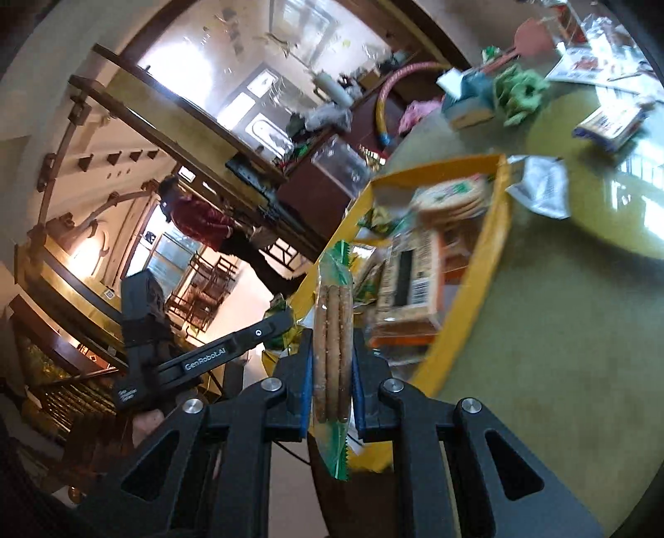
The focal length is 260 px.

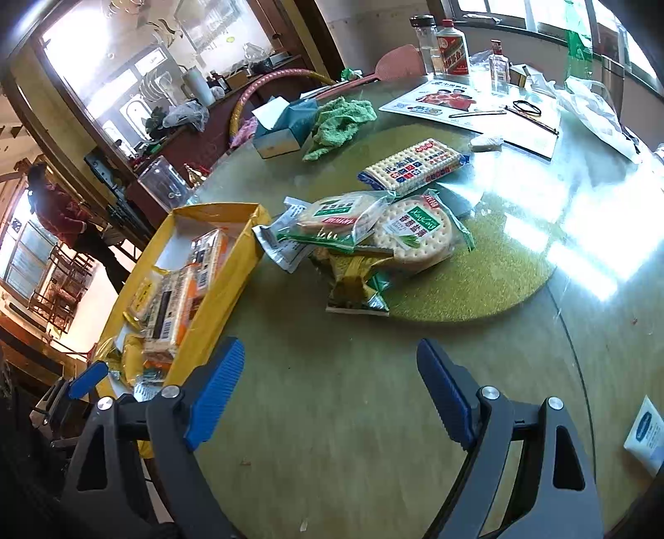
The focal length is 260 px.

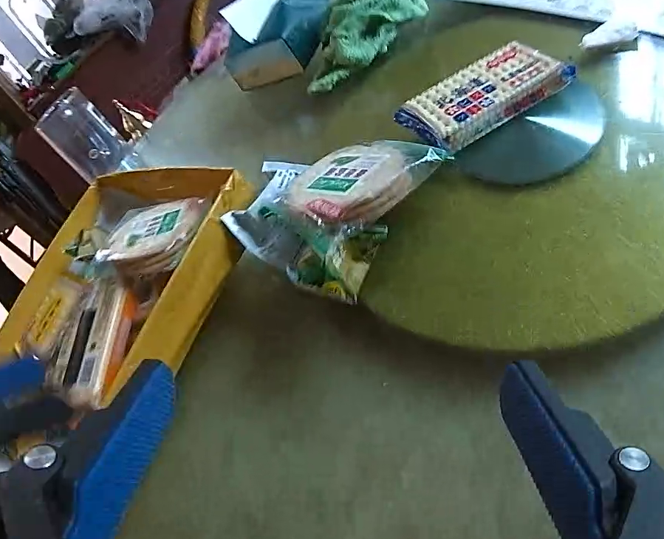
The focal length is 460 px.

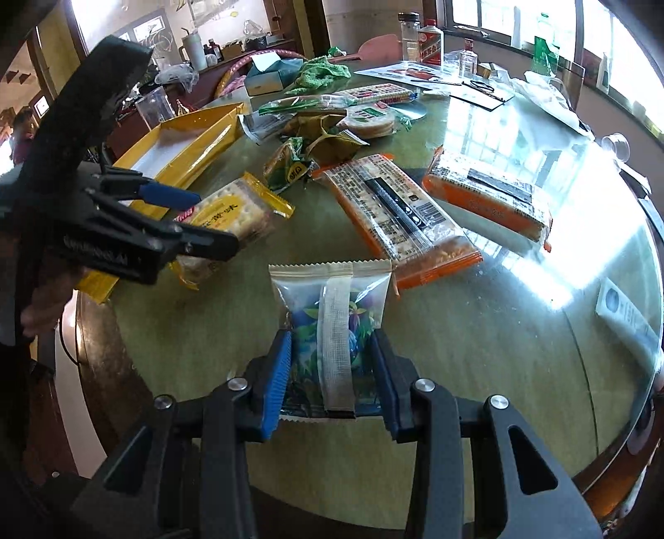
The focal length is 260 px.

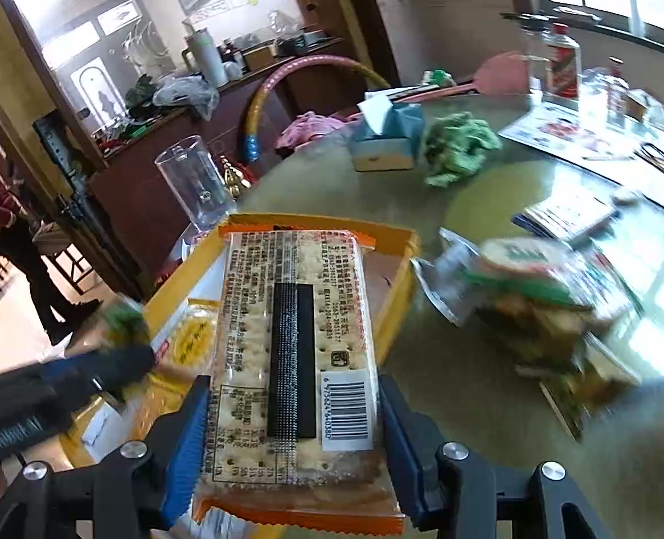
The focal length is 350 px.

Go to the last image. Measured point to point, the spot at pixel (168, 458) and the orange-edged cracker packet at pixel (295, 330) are 6.3 cm apart.
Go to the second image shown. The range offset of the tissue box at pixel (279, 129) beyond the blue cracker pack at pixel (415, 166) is 12.0 cm.
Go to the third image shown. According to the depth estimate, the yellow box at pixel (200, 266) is 28.5 cm from the camera.
